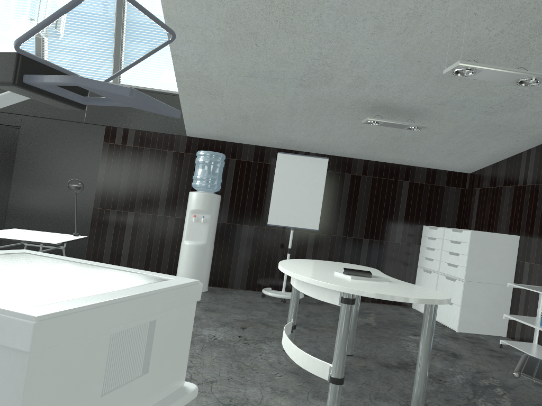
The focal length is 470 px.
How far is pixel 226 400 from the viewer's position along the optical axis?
2.73 m

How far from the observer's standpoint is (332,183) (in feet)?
21.3

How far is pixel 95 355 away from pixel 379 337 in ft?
14.0

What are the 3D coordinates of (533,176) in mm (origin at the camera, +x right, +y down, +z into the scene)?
(2962, -301, 5290)

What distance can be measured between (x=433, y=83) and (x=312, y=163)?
2239 mm

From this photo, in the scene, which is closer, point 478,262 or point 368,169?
point 478,262

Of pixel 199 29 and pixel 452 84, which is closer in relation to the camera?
pixel 199 29

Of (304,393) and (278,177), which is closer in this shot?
(304,393)

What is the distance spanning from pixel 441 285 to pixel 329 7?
3947mm

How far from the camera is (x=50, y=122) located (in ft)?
20.3

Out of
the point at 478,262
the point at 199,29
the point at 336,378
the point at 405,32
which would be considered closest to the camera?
the point at 336,378

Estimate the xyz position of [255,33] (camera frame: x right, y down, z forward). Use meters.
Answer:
(-0.12, -1.30, 3.58)

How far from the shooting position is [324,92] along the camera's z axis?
14.8 feet

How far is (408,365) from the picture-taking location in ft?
12.6

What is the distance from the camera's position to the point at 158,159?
20.6 ft

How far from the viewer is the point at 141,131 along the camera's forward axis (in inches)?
247

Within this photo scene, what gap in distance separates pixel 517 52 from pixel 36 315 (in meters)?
3.74

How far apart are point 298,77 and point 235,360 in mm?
2479

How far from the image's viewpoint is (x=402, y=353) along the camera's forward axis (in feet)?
13.7

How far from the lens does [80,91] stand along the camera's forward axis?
1065 millimetres

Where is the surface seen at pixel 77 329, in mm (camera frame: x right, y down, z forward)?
(-303, 198, 733)

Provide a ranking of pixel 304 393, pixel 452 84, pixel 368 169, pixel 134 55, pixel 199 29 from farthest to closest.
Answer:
1. pixel 368 169
2. pixel 452 84
3. pixel 199 29
4. pixel 304 393
5. pixel 134 55

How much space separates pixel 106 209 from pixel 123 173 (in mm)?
525
